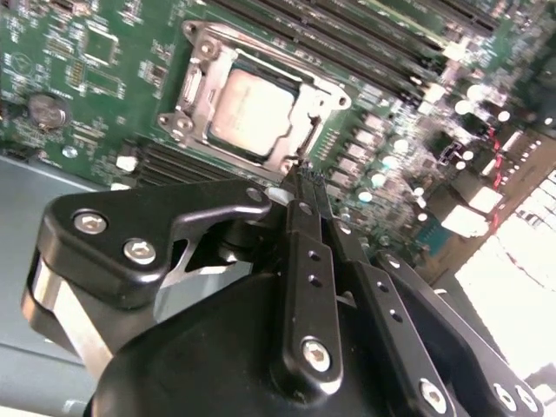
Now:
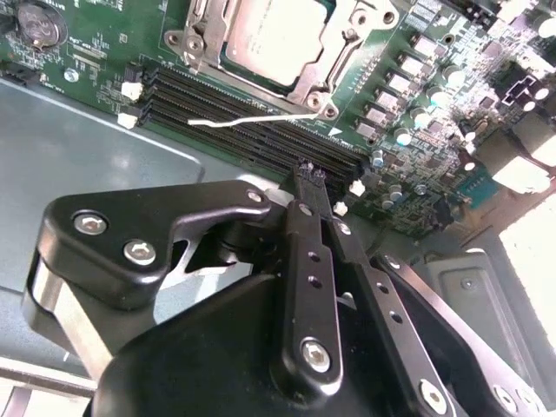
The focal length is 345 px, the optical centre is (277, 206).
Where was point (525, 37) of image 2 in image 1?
[447, 113]
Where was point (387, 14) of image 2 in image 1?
[341, 98]
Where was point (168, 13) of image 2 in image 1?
[162, 100]
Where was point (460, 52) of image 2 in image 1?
[400, 125]
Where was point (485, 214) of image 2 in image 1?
[441, 258]
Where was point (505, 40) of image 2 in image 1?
[433, 115]
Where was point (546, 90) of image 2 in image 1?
[471, 153]
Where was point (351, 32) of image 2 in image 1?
[313, 112]
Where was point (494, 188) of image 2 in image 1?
[446, 235]
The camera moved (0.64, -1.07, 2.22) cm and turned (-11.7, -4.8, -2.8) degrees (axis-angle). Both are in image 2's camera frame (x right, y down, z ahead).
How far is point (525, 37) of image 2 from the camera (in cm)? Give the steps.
In image 1: (447, 113)
Lens distortion: small
With the camera's turn undone = (447, 113) rotated by (11.7, 4.8, 2.8) degrees = (507, 35)
Disparity in x = 507 - 525 = -18 px
Pixels from centre = 507 - 277 = 230 px
Depth = (focal length × move right - pixels from centre × move ahead) / disparity = (345 × 0.64 - 230 × 2.22) / (-18) = (220.8 - 510.6) / (-18) = -289.8 / (-18) = 16.1 cm
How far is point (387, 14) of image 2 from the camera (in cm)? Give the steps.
In image 1: (341, 98)
Lens distortion: small
With the camera's turn undone = (341, 98) rotated by (11.7, 4.8, 2.8) degrees = (387, 15)
Disparity in y = 15 - 14 = 1 px, too small to triangulate
Depth ≈ 16.3 cm
